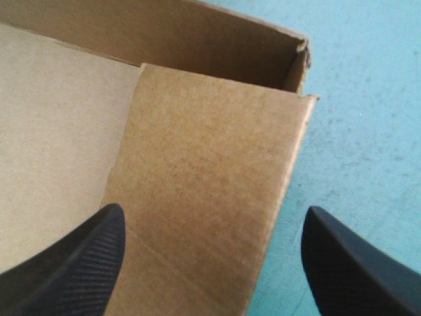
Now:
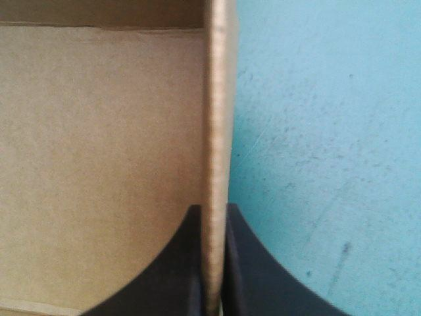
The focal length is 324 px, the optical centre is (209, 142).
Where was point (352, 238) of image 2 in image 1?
[409, 261]
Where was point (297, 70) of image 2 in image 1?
[347, 43]
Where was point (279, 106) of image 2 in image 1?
[321, 92]
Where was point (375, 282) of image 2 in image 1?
out of view
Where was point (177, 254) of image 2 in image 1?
on the gripper
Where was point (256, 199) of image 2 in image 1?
[288, 210]
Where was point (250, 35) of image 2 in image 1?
out of view
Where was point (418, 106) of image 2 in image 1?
out of view
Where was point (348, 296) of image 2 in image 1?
out of view
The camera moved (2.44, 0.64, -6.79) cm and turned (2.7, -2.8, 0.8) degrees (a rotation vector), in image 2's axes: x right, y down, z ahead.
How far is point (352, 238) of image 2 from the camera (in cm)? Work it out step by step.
Match in image 1: (409, 261)
Lens distortion: small
With the camera's turn undone = (409, 261) rotated by (-2.7, 2.8, -0.8) degrees = (438, 280)
Parallax in x = 438 - 352 = 86 px
Pixels from centre = 438 - 209 = 229 px
Depth = (focal length × move right - pixels from centre × move ahead) / parallax = (324 × 2.44 - 229 × (-6.79)) / 86 = (790.56 - (-1554.91)) / 86 = 2345.47 / 86 = 27.3 cm
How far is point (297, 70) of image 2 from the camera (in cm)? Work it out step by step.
Match in image 1: (347, 43)
Lens distortion: small
With the camera's turn undone = (347, 43) rotated by (-2.7, 2.8, -0.8) degrees = (363, 55)
Parallax in x = 363 - 297 = 66 px
Pixels from centre = 363 - 209 = 154 px
Depth = (focal length × move right - pixels from centre × move ahead) / parallax = (324 × 2.44 - 154 × (-6.79)) / 66 = (790.56 - (-1045.66)) / 66 = 1836.22 / 66 = 27.8 cm
